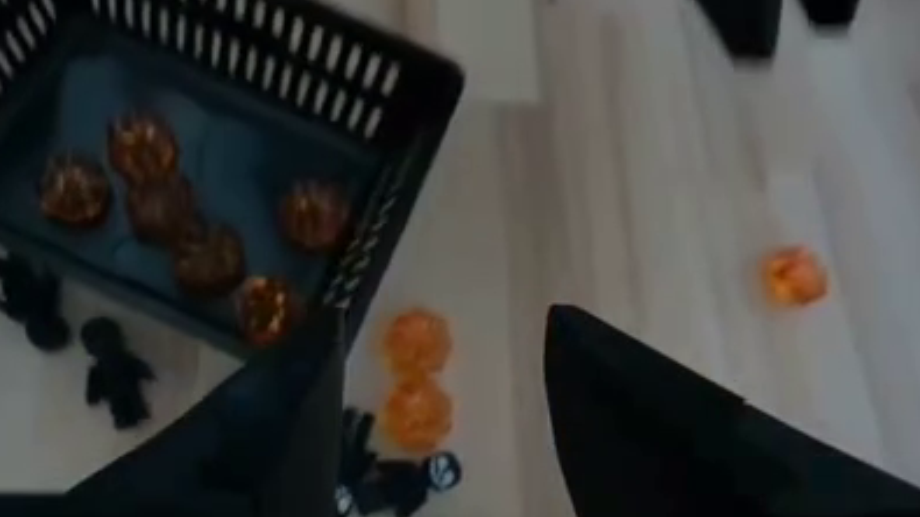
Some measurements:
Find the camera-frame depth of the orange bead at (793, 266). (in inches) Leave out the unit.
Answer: 11.4
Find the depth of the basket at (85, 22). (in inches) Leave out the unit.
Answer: 10.8
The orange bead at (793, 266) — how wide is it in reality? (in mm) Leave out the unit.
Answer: 24
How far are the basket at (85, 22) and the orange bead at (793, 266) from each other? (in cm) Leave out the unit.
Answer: 28.3
